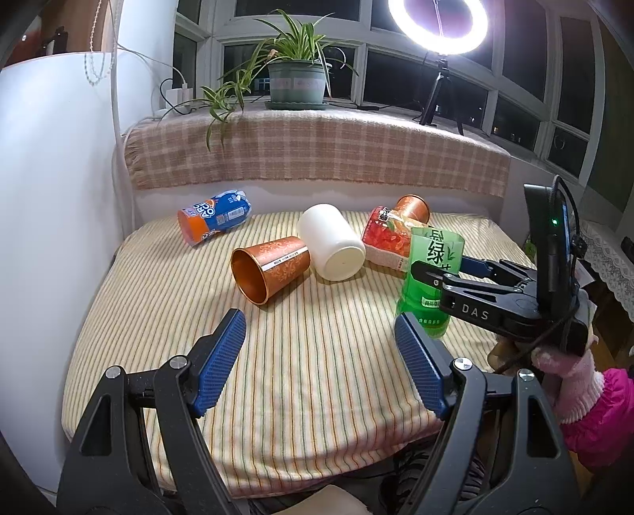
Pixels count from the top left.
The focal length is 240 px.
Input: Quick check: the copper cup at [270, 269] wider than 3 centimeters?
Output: yep
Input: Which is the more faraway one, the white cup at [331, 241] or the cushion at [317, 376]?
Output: The white cup is deeper.
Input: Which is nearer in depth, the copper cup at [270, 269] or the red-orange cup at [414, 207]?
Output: The copper cup.
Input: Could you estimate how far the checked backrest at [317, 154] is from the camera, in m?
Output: Depth: 0.440 meters.
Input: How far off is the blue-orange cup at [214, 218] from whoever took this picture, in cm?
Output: That's 36.7 centimeters.
